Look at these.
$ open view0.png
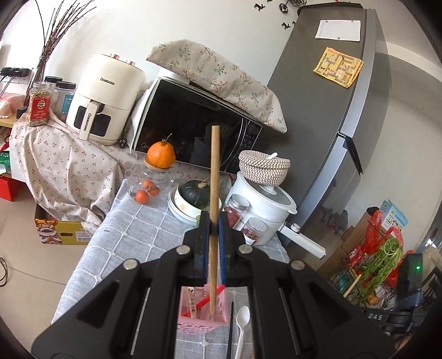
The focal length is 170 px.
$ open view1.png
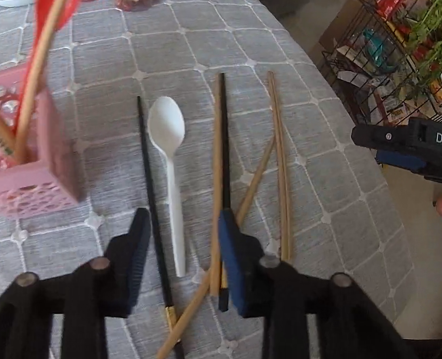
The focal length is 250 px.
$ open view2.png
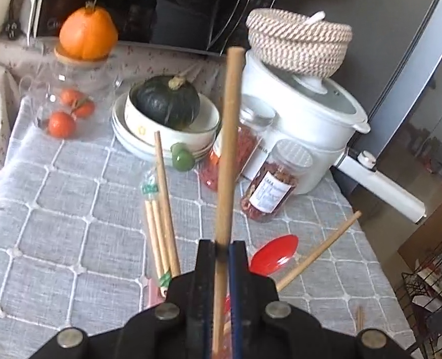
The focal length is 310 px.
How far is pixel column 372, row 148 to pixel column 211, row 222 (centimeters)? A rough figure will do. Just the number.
43
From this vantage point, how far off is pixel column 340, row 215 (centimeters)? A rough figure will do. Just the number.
56
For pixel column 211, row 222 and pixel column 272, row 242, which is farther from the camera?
pixel column 211, row 222
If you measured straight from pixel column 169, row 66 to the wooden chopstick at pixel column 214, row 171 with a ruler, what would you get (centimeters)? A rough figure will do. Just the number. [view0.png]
38
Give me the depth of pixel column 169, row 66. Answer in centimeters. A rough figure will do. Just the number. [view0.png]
37
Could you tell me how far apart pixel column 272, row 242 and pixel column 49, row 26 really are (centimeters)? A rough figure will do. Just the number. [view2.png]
44
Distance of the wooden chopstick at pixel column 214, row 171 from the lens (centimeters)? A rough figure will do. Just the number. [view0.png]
14
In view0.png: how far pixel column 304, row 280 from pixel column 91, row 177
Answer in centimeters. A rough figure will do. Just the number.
59
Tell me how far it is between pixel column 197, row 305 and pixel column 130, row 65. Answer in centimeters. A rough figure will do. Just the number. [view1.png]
25
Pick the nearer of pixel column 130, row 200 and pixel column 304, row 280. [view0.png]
pixel column 304, row 280
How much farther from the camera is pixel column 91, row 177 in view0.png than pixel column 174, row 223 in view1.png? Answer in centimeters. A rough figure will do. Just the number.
26
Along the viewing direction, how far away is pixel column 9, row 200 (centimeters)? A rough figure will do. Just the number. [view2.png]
31
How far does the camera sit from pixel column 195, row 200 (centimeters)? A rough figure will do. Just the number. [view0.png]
49
